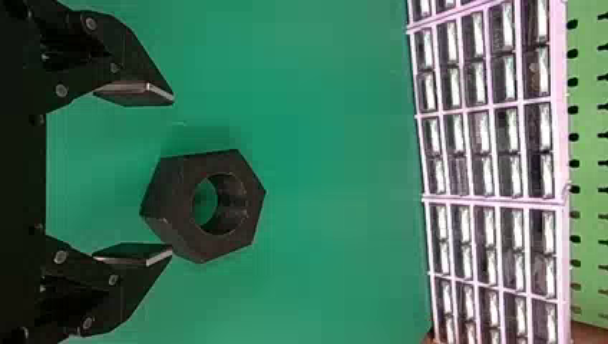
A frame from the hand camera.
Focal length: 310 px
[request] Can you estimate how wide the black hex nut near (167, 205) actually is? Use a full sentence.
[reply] To fit around the black hex nut near (167, 205), the fingers should spread 99 millimeters.
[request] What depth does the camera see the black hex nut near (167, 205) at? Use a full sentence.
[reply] Along the camera's viewing axis, the black hex nut near (167, 205) is 224 millimeters out.
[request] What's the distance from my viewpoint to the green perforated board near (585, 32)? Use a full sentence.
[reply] The camera depth at the green perforated board near (585, 32) is 528 millimeters.
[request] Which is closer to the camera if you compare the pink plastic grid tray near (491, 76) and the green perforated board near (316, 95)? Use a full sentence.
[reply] Between the green perforated board near (316, 95) and the pink plastic grid tray near (491, 76), the nearer to the camera turns out to be the green perforated board.
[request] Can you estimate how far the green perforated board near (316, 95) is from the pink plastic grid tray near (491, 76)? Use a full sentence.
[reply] The pink plastic grid tray near (491, 76) and the green perforated board near (316, 95) sit about 313 millimeters from each other.
